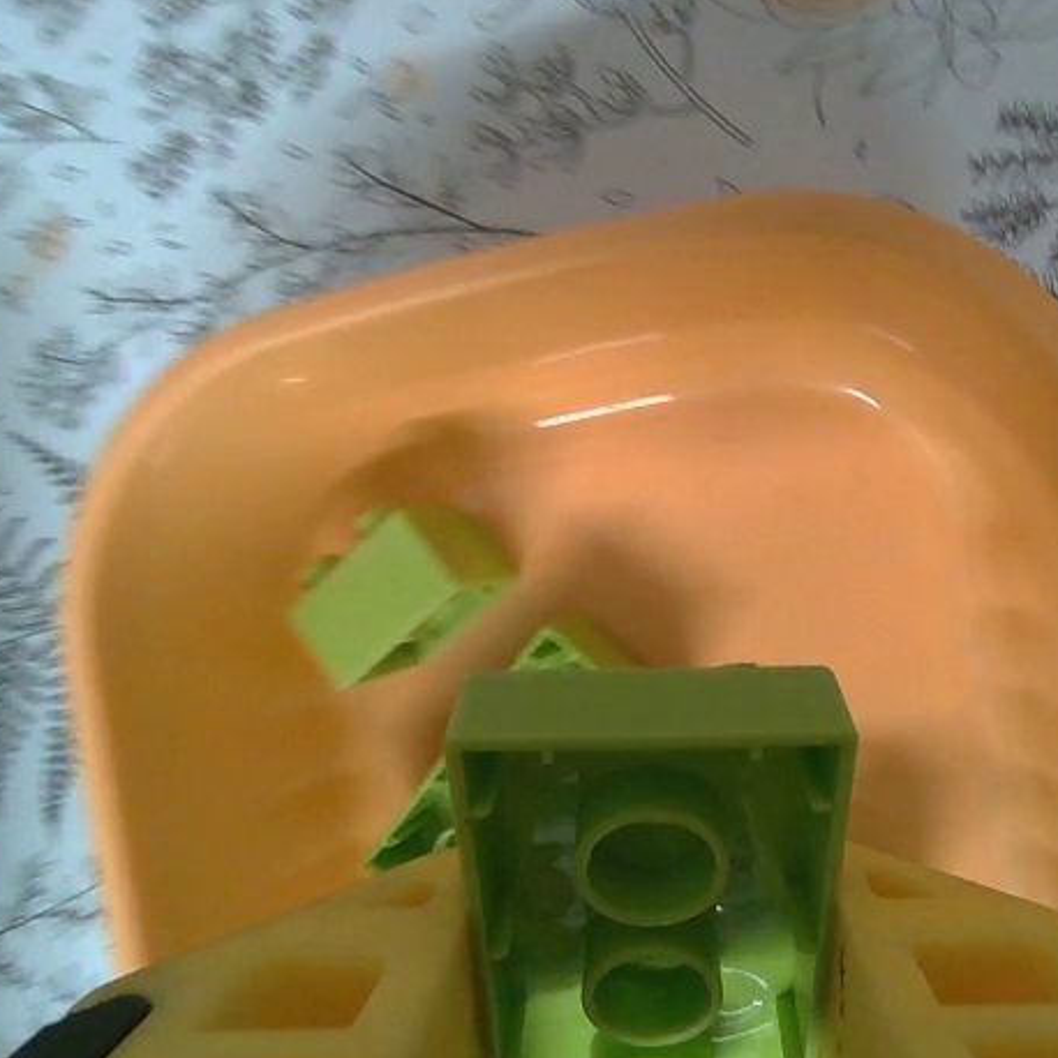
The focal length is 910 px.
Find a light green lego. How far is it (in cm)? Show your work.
Location: (654, 811)
Edges: (467, 882), (835, 882)
Size in pixels = 835 - 467 = 368 px
Real size ≈ 3.0 cm
Depth = focal length × real size / size in pixels = 910 × 3.0 / 368 = 7.4 cm
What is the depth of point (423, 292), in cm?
13.0
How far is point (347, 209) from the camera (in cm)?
20.3
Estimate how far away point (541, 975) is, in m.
0.080
